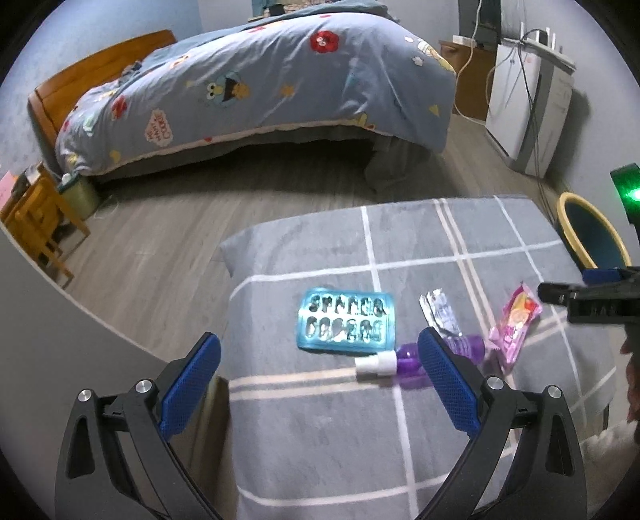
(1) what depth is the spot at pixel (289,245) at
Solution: I'd estimate 31.4 centimeters.
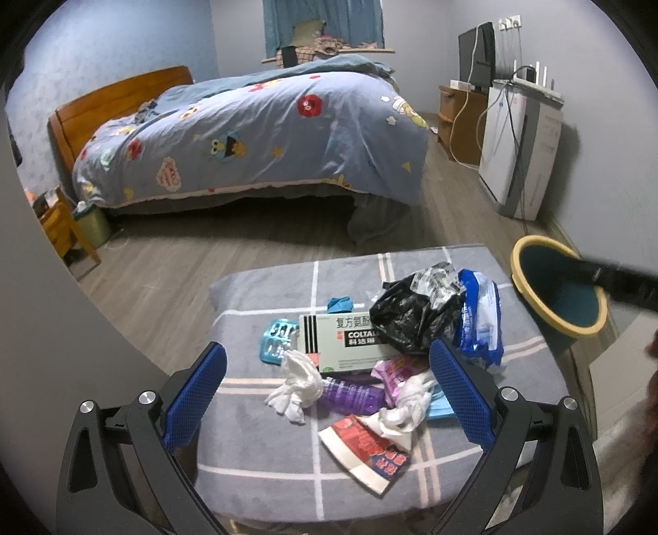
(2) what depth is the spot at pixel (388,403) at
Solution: I'd estimate 26.5 centimeters.
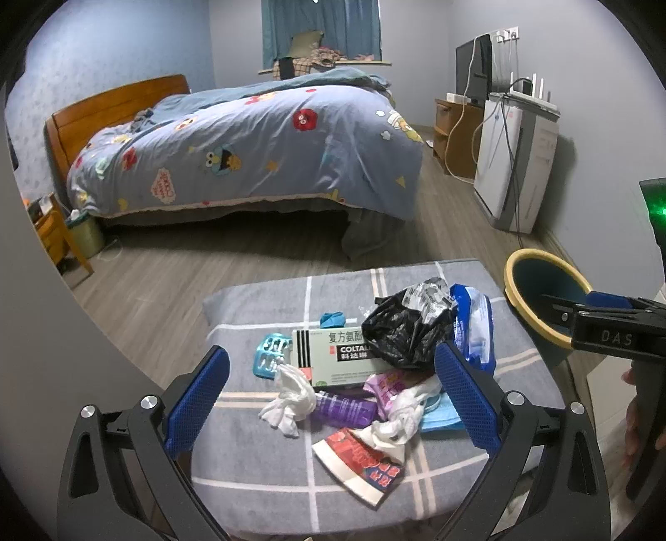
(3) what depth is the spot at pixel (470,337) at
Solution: I'd estimate 29.8 centimeters.
